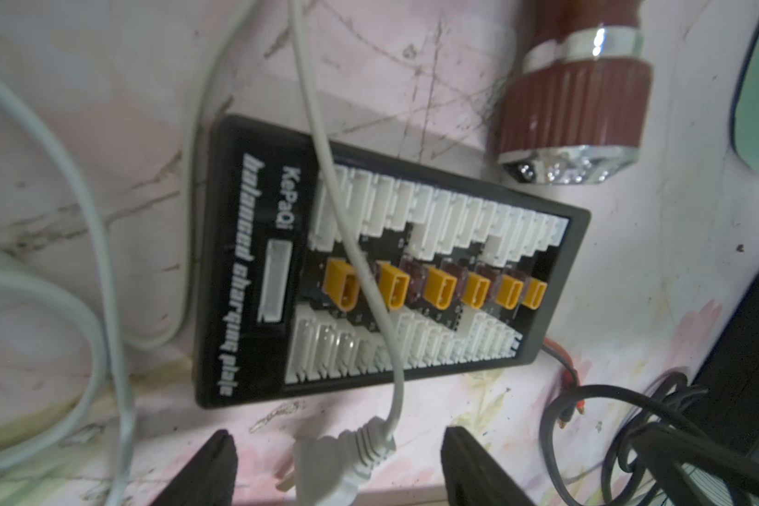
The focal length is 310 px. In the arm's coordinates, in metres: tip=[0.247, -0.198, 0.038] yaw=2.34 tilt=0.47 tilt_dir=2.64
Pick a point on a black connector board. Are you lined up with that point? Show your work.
Black connector board: pixel (479, 245)
Spot straight below the gripper: (309, 390)
Gap right in the image ≈ 0.059 m
Gap up in the image ≈ 0.050 m
Image right, in the arm's axes = (cos(yaw), sin(yaw)) = (cos(2.34), sin(2.34)) = (-0.696, 0.718)
Image up, in the arm's axes = (-sin(yaw), cos(yaw)) = (-0.718, -0.696)
Move = gap right × image right + gap up × image up = 0.059 × (-0.696, 0.718) + 0.050 × (-0.718, -0.696) = (-0.077, 0.008) m
Target = tip + move = (0.247, -0.198) + (-0.077, 0.008) = (0.170, -0.190) m
Distance to move = √((-0.077)² + 0.008²) = 0.077 m
Lined up (within 0.02 m)? 0.077 ≥ 0.02, so no
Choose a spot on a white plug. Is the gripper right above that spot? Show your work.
White plug: pixel (334, 464)
Spot straight below the gripper: (309, 390)
Gap right in the image ≈ 0.002 m
Gap up in the image ≈ -0.016 m
Image right, in the arm's axes = (cos(yaw), sin(yaw)) = (cos(2.34), sin(2.34)) = (-0.696, 0.718)
Image up, in the arm's axes = (-sin(yaw), cos(yaw)) = (-0.718, -0.696)
Move = gap right × image right + gap up × image up = 0.002 × (-0.696, 0.718) + (-0.016) × (-0.718, -0.696) = (0.010, 0.013) m
Target = tip + move = (0.247, -0.198) + (0.010, 0.013) = (0.257, -0.185) m
Distance to move = √(0.010² + 0.013²) = 0.016 m
Lined up (within 0.02 m)? 0.016 < 0.02, so yes
